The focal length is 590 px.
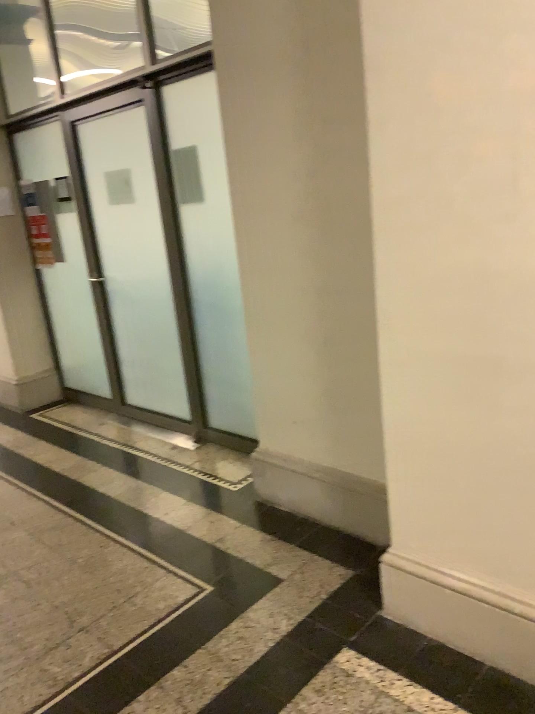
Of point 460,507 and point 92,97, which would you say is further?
point 92,97

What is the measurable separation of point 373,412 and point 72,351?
3073 mm

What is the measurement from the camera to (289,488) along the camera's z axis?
287 cm

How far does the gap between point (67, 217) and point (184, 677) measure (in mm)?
3462

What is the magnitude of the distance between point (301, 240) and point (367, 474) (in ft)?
3.40

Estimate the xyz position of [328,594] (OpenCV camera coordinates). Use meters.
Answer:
(0.24, 0.92, 2.24)

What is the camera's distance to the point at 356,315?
238 cm

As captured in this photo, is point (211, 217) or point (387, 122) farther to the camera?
point (211, 217)

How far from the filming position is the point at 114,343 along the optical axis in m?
4.47

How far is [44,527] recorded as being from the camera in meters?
2.97

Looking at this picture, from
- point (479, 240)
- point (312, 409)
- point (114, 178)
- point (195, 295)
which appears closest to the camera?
point (479, 240)

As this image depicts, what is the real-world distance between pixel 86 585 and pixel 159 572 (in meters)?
0.30

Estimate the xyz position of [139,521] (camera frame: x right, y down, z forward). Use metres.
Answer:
(-0.62, 0.84, 2.91)

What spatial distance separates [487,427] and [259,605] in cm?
112

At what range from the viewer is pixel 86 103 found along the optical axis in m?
3.74

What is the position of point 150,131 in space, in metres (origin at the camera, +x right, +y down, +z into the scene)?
(-0.68, -1.27, 3.47)

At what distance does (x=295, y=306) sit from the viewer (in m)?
2.60

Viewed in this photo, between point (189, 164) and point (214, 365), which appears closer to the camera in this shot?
point (189, 164)

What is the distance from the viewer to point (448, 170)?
1590 mm

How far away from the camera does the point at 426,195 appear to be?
1.65 metres

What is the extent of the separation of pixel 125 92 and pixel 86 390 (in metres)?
2.41

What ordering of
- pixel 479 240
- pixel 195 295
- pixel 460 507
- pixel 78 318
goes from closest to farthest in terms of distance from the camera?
pixel 479 240 < pixel 460 507 < pixel 195 295 < pixel 78 318

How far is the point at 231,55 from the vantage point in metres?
2.42
